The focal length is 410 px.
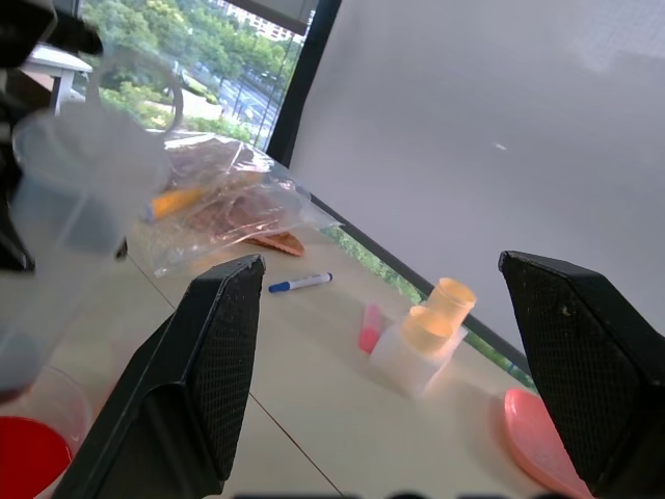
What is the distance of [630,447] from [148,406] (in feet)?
0.23

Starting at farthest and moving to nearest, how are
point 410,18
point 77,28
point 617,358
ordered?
point 410,18 > point 77,28 > point 617,358

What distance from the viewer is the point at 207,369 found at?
6.5 cm

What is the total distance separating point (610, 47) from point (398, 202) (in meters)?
0.41

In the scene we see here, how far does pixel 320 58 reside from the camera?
35.92 inches

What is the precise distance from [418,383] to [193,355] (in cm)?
46.5

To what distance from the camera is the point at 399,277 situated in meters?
0.83

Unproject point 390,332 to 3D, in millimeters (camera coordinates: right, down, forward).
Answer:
(74, 99, 485)

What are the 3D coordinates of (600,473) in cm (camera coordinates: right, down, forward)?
(4.4, 3.7, 6.6)

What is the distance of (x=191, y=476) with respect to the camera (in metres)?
0.07

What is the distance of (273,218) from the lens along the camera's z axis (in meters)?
0.62

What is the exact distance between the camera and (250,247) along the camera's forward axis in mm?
633

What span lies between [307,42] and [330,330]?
68.5 cm

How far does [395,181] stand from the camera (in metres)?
0.83

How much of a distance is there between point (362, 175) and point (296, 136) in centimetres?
20.7

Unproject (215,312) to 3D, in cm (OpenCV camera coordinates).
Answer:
(-1.9, 1.1, 7.1)

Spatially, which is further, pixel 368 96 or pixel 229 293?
pixel 368 96

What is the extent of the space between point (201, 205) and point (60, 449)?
1.326 feet

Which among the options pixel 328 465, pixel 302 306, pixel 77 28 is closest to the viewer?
pixel 77 28

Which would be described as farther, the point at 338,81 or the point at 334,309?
the point at 338,81

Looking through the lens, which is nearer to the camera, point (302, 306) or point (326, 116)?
point (302, 306)

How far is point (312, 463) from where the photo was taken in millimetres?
352

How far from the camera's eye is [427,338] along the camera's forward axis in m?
0.49
